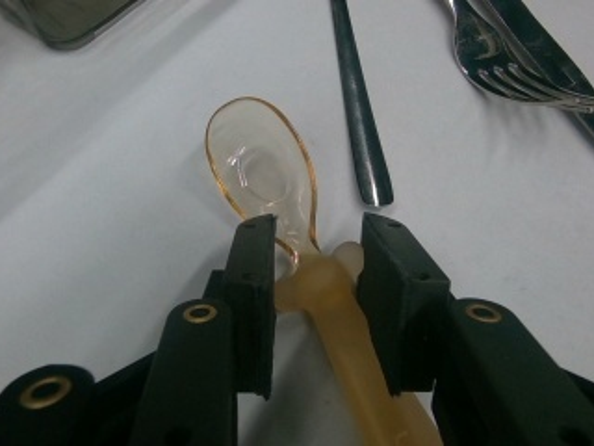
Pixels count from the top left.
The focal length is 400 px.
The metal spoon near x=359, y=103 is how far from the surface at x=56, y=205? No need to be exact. 0.10 meters
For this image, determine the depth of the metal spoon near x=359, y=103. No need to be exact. 0.14 meters
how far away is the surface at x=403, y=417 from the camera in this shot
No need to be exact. 0.08 meters
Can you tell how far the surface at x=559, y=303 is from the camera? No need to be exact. 0.11 meters
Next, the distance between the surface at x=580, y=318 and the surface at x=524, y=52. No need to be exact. 0.10 meters
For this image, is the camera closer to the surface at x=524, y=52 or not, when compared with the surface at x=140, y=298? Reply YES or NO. NO
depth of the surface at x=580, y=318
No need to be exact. 0.11 meters
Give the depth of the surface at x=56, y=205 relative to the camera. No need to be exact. 0.12 meters
